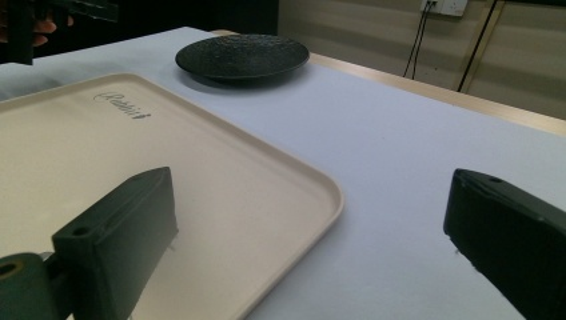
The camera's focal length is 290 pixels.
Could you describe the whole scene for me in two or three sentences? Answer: A pale tabletop holds a beige tray with rounded corners and some handwriting on it, along with a dark round dish farther back. Two dark gripper fingers come in from the bottom corners, and part of a hand is visible near a black object at the upper left. Behind the table is a wall with an outlet and cables.
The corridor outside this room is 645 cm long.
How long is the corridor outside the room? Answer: The corridor is 645 cm long.
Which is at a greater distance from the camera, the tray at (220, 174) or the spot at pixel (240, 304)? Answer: tray at (220, 174)
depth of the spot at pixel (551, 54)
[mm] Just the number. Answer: 1099
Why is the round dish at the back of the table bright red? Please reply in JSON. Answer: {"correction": "The round dish is not bright red; it is black."}
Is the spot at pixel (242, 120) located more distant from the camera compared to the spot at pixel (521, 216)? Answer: yep
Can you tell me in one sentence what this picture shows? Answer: A robot gripper's dark fingers reach over a white table that holds a beige tray and a round black dish.
